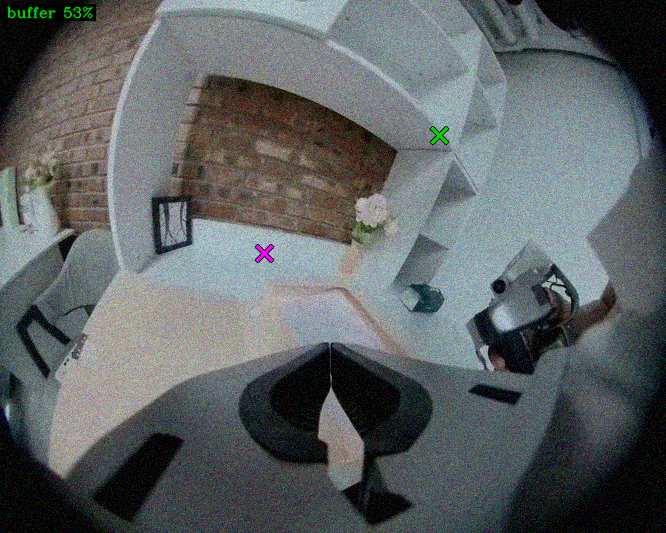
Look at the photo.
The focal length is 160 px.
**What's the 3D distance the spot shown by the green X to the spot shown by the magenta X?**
about 62.4 cm

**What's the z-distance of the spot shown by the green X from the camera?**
about 28.2 cm

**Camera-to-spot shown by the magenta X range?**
about 51.4 cm

